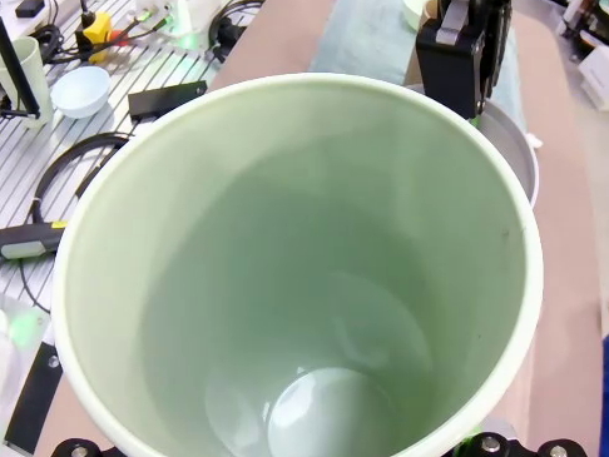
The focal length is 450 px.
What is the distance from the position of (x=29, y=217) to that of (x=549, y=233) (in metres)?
0.77

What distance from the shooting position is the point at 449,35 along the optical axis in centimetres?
18.0

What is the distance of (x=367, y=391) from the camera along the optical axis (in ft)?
0.57

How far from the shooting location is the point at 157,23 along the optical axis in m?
0.84

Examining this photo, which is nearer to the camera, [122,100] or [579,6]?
[122,100]

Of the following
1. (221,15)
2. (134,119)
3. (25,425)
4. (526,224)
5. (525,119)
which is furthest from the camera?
(221,15)

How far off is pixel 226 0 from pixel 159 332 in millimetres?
1005

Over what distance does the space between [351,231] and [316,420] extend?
82 mm

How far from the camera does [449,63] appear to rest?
0.605 ft

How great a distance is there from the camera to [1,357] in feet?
1.59

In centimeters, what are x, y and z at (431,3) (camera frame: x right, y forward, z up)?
(16.4, 53.1, 29.7)

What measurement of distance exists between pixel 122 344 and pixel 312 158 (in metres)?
0.07

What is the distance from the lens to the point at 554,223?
1.869 feet

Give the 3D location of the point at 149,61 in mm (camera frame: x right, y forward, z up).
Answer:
(-312, 843, 337)

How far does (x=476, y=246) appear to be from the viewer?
0.10 meters

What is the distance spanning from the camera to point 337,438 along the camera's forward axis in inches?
6.43

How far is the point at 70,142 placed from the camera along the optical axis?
28.31 inches

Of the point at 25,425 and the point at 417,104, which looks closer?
the point at 417,104

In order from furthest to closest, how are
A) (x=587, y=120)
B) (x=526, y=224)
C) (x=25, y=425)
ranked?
(x=587, y=120) > (x=25, y=425) > (x=526, y=224)

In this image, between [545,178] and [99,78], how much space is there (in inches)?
30.13

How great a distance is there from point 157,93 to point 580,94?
2.48m

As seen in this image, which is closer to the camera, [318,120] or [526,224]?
[526,224]

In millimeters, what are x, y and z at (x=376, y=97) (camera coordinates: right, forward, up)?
(17, 105, 32)
